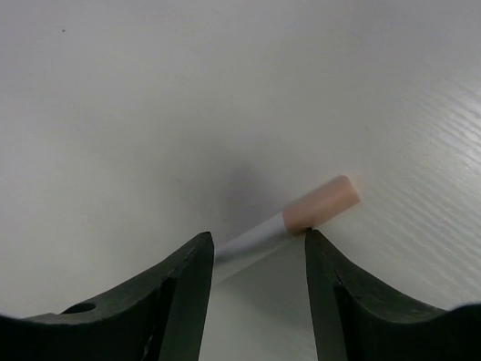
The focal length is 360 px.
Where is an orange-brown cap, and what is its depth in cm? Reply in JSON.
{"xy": [331, 199], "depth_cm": 14.2}
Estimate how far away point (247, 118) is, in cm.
15.4
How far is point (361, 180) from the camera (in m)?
0.14
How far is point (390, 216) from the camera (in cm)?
14.2
